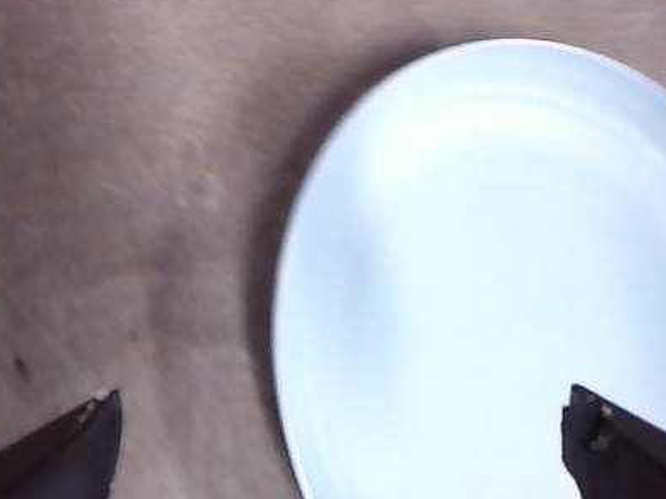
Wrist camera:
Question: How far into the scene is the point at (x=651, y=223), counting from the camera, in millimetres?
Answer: Estimated at 285 millimetres.

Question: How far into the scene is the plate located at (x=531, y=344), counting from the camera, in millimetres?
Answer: Estimated at 254 millimetres.

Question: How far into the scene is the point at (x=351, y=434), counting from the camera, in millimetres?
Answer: Estimated at 221 millimetres.

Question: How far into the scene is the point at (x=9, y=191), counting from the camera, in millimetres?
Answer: Estimated at 208 millimetres.

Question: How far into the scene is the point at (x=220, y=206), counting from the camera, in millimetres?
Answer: Estimated at 230 millimetres.

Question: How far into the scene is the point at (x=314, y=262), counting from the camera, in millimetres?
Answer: Estimated at 224 millimetres.

